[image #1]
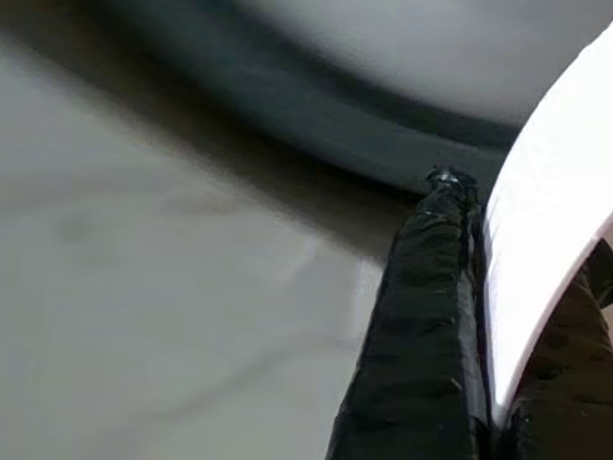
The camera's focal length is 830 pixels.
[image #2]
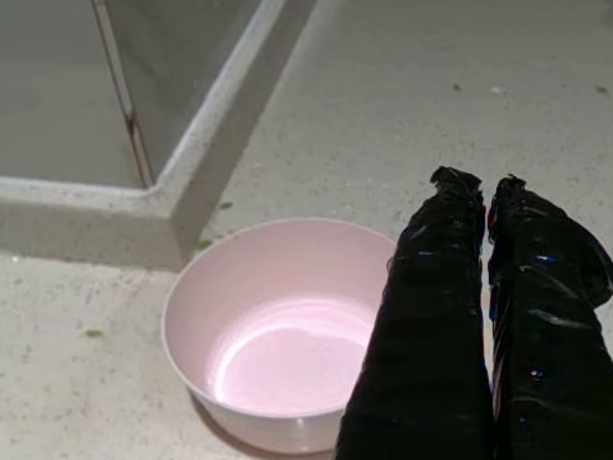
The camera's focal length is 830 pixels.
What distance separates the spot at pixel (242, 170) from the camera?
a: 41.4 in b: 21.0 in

b

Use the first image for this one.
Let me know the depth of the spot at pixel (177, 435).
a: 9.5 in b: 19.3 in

b

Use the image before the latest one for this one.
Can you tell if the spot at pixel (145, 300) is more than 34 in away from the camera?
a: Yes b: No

b

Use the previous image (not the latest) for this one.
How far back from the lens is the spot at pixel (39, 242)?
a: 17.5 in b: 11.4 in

a

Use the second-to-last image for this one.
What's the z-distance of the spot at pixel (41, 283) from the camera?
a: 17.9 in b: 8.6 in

a

